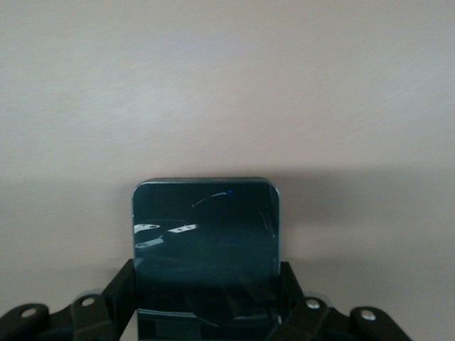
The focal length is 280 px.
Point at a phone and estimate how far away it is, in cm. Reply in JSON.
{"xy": [206, 234], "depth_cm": 13.7}
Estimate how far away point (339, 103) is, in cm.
15.3
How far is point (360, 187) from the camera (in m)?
0.156
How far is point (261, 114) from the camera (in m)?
0.154
